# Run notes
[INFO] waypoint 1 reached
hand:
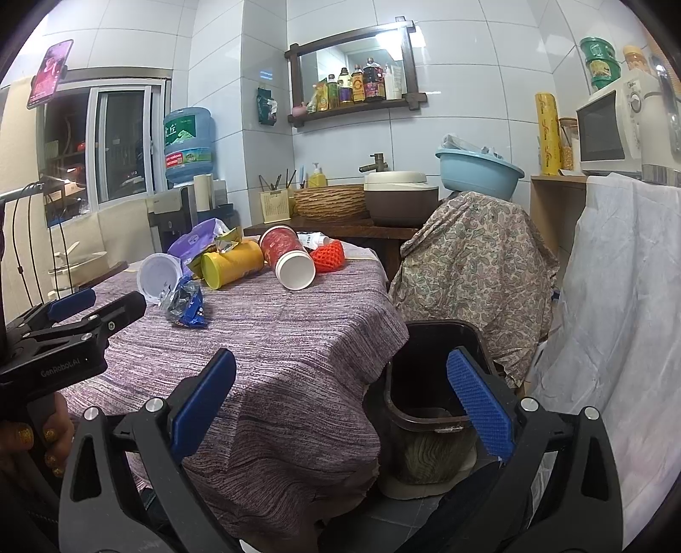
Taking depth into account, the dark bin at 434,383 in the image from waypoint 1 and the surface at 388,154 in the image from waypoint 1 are 106 cm apart.
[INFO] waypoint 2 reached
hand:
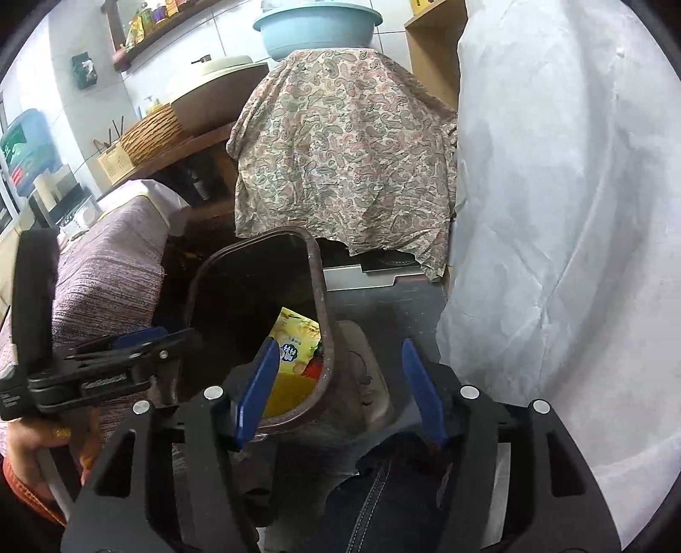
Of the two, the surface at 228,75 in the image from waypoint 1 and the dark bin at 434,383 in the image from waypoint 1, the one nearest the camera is the dark bin at 434,383 in the image from waypoint 1.
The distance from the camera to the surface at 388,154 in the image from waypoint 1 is 120 cm.
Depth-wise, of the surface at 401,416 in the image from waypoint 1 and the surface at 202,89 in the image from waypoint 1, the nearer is the surface at 401,416 in the image from waypoint 1.
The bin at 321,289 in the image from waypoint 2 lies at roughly 30 cm from the camera.
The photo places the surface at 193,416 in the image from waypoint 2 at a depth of 6 cm.
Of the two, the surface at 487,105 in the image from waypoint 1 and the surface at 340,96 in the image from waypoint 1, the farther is the surface at 340,96 in the image from waypoint 1.
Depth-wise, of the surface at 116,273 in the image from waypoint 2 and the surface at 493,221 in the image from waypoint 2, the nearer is the surface at 116,273 in the image from waypoint 2.
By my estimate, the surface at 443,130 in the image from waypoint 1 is 104 cm from the camera.
